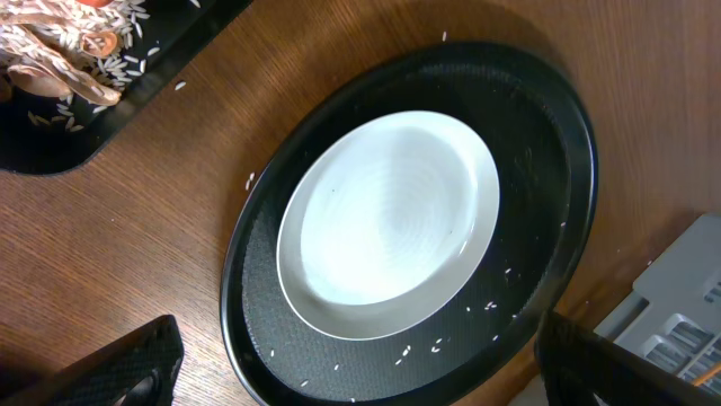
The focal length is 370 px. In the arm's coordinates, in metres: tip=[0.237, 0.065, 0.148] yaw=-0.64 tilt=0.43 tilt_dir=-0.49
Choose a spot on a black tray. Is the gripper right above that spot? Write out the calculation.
Black tray: at (41, 151)
Where the gripper would land: (261, 175)
Gap right in the image ≈ -0.098 m
Gap up in the image ≈ 0.024 m
Image right, in the arm's axes = (cos(yaw), sin(yaw)) = (cos(-0.64), sin(-0.64)) = (0.802, -0.597)
Image up, in the arm's axes = (-sin(yaw), cos(yaw)) = (0.597, 0.802)
Move = gap right × image right + gap up × image up = -0.098 × (0.802, -0.597) + 0.024 × (0.597, 0.802) = (-0.064, 0.078) m
Goal = tip + move = (0.237, 0.065) + (-0.064, 0.078) = (0.173, 0.143) m
Length of the move = √((-0.064)² + 0.078²) = 0.101 m
Lined up (within 0.02 m)? 0.101 ≥ 0.02, so no
